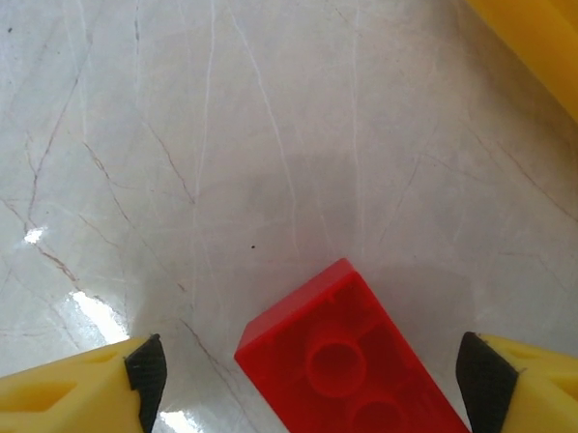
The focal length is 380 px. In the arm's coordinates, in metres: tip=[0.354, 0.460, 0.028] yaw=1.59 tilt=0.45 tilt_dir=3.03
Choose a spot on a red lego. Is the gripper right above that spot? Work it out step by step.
Red lego: at (348, 367)
Spot straight below the gripper: (310, 356)
Gap right in the image ≈ 0.007 m
Gap up in the image ≈ 0.002 m
Image right, in the arm's axes = (cos(yaw), sin(yaw)) = (cos(1.59), sin(1.59)) = (-0.019, 1.000)
Image up, in the arm's axes = (-sin(yaw), cos(yaw)) = (-1.000, -0.019)
Move = gap right · image right + gap up · image up = 0.007 · (-0.019, 1.000) + 0.002 · (-1.000, -0.019) = (-0.002, 0.007) m
New position = tip + move = (0.354, 0.460) + (-0.002, 0.007) = (0.352, 0.467) m
Distance to move = √((-0.002)² + 0.007²) = 0.007 m
Lined up (within 0.02 m)? 0.007 < 0.02, so yes
